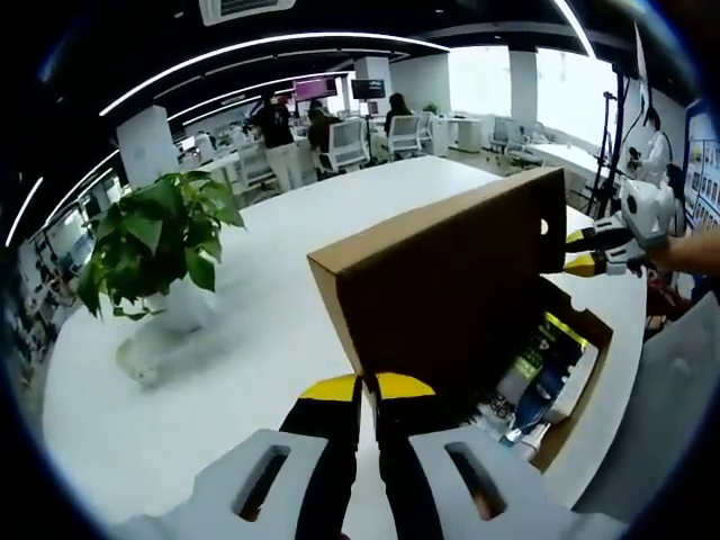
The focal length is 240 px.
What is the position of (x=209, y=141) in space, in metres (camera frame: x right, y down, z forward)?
(-3.340, -2.680, 3.683)

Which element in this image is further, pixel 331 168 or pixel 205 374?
pixel 331 168

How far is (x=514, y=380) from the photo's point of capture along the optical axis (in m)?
0.209

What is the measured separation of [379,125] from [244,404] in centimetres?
395.6

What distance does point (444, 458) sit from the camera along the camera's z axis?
0.046 metres

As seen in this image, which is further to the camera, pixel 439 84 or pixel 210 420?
pixel 439 84

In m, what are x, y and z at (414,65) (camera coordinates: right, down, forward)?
(1.255, -5.415, 4.572)

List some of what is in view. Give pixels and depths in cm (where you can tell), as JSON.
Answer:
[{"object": "white table", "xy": [270, 248], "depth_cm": 58.1}, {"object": "potted plant", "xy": [152, 242]}]

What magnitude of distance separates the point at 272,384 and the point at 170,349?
0.269 m

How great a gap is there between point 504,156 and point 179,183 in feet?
14.890

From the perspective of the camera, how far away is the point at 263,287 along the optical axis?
1.524ft

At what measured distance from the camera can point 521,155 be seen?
2816 mm

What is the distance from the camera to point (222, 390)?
0.282 m

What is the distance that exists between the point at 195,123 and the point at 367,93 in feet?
14.879

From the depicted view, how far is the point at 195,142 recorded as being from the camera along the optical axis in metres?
3.611

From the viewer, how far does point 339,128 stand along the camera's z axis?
7.398 feet

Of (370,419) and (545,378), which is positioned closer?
(545,378)

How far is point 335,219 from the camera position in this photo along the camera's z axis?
65.9cm
